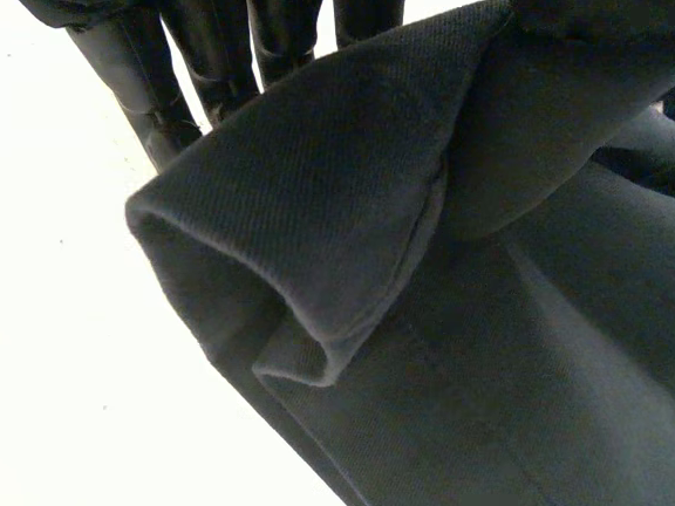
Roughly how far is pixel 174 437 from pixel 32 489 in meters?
0.171

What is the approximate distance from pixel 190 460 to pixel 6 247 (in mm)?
356

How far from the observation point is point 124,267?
2.108 ft

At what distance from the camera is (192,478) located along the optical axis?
59.1 cm

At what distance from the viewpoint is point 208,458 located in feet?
1.961

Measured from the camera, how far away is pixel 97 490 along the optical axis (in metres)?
0.614

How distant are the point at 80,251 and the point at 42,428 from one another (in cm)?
22.9

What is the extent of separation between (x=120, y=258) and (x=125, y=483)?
30.4 cm

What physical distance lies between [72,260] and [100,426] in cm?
22.6

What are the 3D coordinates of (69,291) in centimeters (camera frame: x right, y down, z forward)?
(-35.1, 5.0, 60.9)

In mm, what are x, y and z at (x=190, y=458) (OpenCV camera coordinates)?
(-194, 273, 610)

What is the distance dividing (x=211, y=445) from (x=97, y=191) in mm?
376

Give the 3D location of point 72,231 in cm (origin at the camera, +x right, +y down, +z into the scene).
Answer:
(-35.0, -2.9, 61.3)

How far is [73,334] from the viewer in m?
0.609

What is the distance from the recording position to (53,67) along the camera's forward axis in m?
0.611

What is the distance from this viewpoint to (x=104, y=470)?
0.620 metres

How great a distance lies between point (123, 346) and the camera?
0.637 m

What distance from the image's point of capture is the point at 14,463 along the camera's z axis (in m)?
0.573
